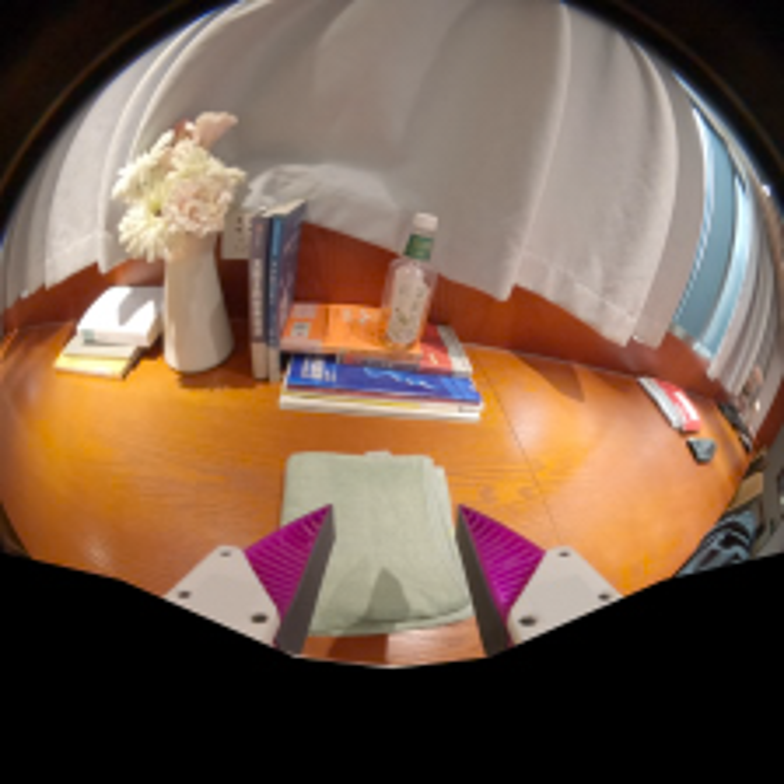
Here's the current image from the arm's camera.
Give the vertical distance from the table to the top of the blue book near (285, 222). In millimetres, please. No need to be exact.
240 mm
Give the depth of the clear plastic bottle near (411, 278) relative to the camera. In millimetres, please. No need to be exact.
390 mm
